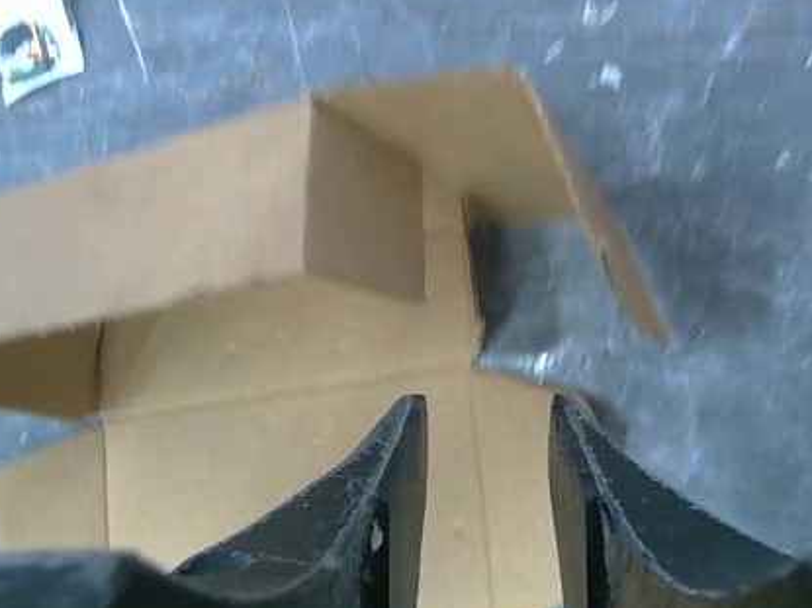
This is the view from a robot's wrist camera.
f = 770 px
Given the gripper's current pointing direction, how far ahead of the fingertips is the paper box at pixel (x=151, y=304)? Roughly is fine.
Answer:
5 cm
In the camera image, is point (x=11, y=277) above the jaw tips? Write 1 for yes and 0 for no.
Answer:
1
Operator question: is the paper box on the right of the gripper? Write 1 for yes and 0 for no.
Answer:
0
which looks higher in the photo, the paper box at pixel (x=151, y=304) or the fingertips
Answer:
the paper box at pixel (x=151, y=304)
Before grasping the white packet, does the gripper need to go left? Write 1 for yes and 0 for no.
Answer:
1
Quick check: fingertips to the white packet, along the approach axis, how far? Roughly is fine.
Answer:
26 cm
